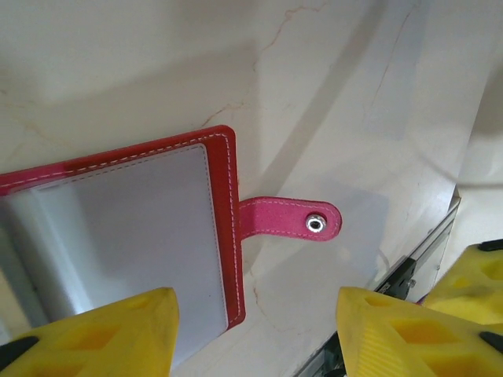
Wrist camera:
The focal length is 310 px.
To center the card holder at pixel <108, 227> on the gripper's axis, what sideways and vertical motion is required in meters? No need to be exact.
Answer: 0.05 m left / 0.02 m up
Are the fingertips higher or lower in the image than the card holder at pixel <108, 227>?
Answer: lower
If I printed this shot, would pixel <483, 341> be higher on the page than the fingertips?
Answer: no
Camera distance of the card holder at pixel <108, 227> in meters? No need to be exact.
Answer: 0.10 m
